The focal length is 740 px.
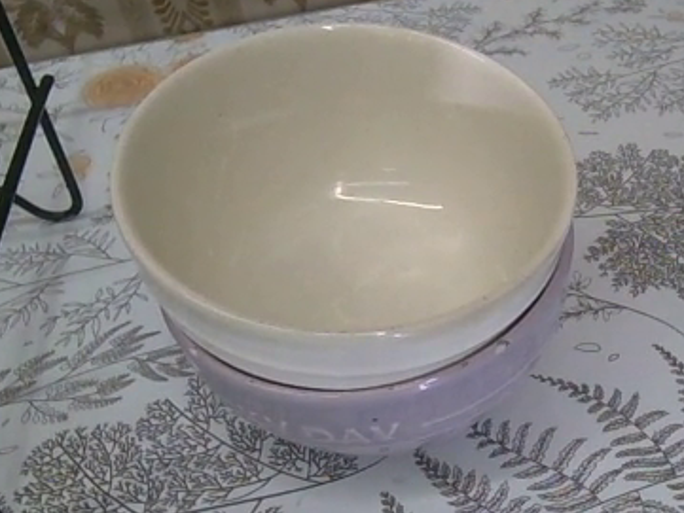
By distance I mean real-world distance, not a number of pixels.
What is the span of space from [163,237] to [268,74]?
59 mm

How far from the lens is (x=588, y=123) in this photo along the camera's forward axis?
33.0 cm

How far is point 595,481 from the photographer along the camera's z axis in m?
0.21

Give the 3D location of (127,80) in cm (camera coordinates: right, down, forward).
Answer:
(-11.1, -9.2, 41.9)

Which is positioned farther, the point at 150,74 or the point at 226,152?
the point at 150,74

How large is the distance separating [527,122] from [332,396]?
0.304 feet

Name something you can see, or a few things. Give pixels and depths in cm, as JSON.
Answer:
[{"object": "lilac bowl", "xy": [385, 398], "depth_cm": 16.8}, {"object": "cream bowl", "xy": [342, 182], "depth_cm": 23.7}]

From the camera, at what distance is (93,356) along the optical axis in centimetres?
28.0

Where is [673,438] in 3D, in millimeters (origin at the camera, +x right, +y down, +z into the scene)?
(102, 56, 212)

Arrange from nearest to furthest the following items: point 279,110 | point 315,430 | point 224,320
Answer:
point 224,320 → point 315,430 → point 279,110

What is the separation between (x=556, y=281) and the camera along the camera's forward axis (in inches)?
7.12

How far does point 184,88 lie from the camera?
209 millimetres

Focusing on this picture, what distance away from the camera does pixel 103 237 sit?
1.076 feet

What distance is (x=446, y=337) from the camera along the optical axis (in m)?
0.16

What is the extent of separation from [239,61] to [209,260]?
0.06 meters

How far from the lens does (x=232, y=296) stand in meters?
0.22

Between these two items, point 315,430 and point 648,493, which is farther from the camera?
point 648,493

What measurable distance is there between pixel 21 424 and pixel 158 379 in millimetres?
47
